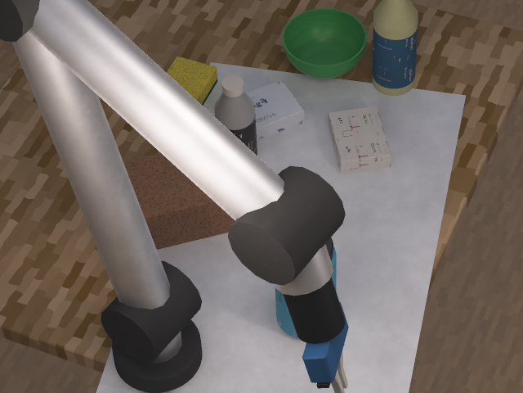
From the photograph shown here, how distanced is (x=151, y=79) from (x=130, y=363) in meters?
0.497

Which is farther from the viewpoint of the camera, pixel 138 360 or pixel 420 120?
pixel 420 120

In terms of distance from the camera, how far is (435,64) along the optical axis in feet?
7.886

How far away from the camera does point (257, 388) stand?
6.649 ft

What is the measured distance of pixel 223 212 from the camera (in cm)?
216.4

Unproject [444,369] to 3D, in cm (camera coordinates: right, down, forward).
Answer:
(35.3, 33.3, 304.8)

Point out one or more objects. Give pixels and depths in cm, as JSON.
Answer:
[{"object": "bowl", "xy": [324, 42], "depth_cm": 242.9}]

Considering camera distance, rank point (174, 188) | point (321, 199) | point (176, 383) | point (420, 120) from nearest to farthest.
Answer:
point (321, 199)
point (176, 383)
point (174, 188)
point (420, 120)

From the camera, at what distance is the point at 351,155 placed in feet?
7.379

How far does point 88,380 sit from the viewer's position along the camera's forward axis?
120.60 inches

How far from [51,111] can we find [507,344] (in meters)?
1.562

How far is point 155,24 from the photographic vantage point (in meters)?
2.485

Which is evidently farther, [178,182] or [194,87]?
[194,87]

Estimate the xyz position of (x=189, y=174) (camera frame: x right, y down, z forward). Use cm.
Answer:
(-7.6, -2.3, 167.2)

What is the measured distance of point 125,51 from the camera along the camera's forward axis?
165.2 cm

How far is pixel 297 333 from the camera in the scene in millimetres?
1761

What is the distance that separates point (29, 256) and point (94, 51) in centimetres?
60.9

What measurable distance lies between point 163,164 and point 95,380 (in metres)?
0.979
